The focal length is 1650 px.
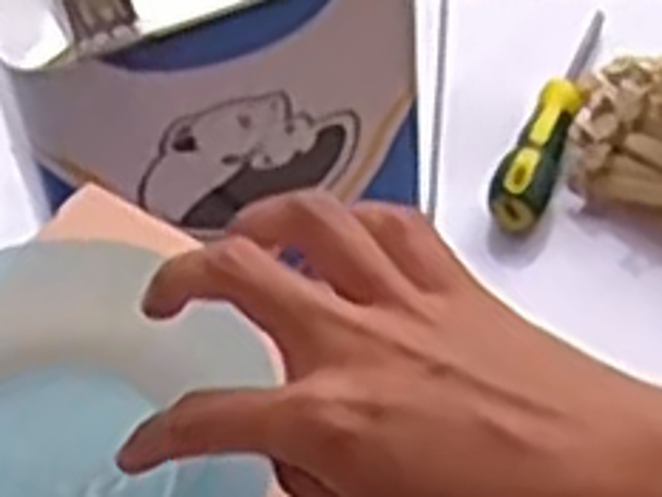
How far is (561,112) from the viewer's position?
0.83m

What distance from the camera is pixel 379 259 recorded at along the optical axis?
0.41 m

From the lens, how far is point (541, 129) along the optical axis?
0.83 m

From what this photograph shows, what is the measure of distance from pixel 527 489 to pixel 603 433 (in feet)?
0.07

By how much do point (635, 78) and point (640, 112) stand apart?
27 mm

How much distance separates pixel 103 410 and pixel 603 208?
0.40 m

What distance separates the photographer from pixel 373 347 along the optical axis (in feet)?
1.29

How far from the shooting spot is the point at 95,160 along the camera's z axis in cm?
63.3

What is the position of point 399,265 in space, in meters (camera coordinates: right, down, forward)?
(0.017, 0.004, 0.418)

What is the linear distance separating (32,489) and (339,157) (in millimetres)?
258

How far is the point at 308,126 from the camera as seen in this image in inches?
26.11

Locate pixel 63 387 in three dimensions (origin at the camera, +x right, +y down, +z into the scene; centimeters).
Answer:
(-7.8, 4.1, 47.9)

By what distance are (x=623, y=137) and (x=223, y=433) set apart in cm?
44.2

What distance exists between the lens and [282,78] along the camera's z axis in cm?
64.3

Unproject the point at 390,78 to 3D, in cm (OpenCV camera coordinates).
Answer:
(2.4, -6.9, 66.8)

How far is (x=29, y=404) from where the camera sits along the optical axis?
1.560ft

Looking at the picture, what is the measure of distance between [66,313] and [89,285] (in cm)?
1.1

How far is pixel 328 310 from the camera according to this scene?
1.300ft
